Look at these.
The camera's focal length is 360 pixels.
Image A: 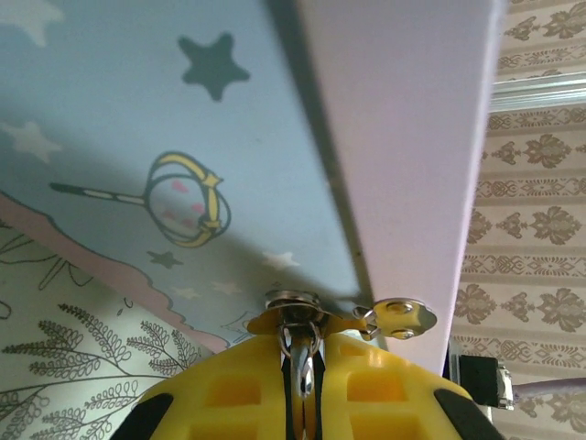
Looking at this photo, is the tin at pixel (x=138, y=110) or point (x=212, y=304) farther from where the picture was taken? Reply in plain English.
Point (x=212, y=304) is further.
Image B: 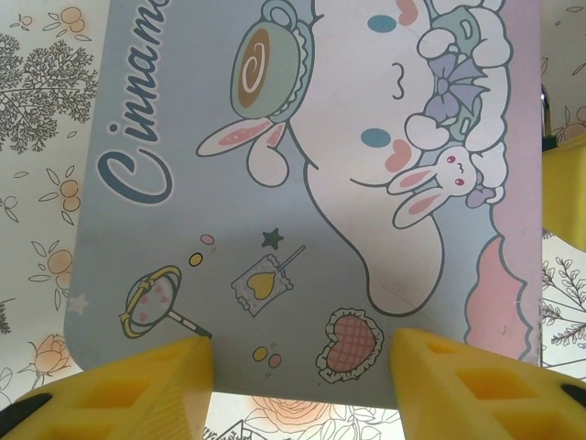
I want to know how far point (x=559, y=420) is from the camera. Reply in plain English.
I'd estimate 56 mm.
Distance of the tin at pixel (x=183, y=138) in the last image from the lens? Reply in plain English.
Around 100 mm.
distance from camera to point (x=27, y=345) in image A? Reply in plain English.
Approximately 79 mm.
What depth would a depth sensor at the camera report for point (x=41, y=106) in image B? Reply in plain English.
Around 187 mm.
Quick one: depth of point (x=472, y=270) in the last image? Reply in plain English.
Close to 93 mm.
